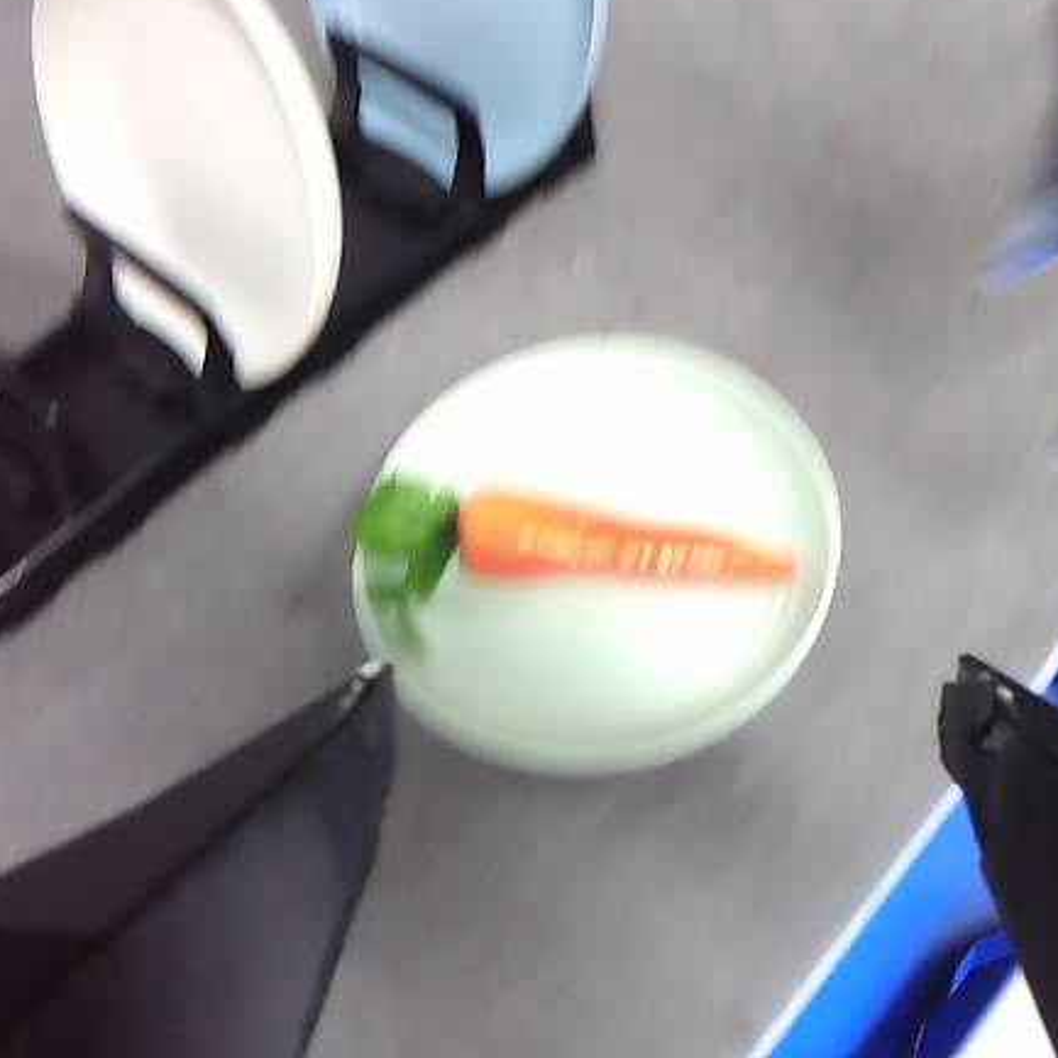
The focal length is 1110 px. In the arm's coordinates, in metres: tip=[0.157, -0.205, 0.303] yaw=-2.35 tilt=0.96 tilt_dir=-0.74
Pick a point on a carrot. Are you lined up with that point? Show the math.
Carrot: pixel (516, 533)
Going straight down, the gripper lands at: (724, 1047)
Gap right in the image ≈ -0.079 m
Gap up in the image ≈ 0.185 m
Image right, in the arm's axes = (cos(yaw), sin(yaw)) = (cos(-2.35), sin(-2.35)) = (-0.703, -0.711)
Image up, in the arm's axes = (-sin(yaw), cos(yaw)) = (0.711, -0.703)
Move = gap right · image right + gap up · image up = -0.079 · (-0.703, -0.711) + 0.185 · (0.711, -0.703) = (0.187, -0.074) m
Target = tip + move = (0.157, -0.205) + (0.187, -0.074) = (0.344, -0.279) m
Length of the move = √(0.187² + (-0.074)²) = 0.201 m
Lined up (within 0.02 m)? 0.201 ≥ 0.02, so no
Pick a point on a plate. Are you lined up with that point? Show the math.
Plate: pixel (570, 673)
Going straight down, the gripper lands at: (724, 1047)
Gap right in the image ≈ -0.059 m
Gap up in the image ≈ 0.136 m
Image right, in the arm's axes = (cos(yaw), sin(yaw)) = (cos(-2.35), sin(-2.35)) = (-0.703, -0.711)
Image up, in the arm's axes = (-sin(yaw), cos(yaw)) = (0.711, -0.703)
Move = gap right · image right + gap up · image up = -0.059 · (-0.703, -0.711) + 0.136 · (0.711, -0.703) = (0.138, -0.054) m
Target = tip + move = (0.157, -0.205) + (0.138, -0.054) = (0.295, -0.259) m
Length of the move = √(0.138² + (-0.054)²) = 0.148 m
Lined up (within 0.02 m)? 0.148 ≥ 0.02, so no
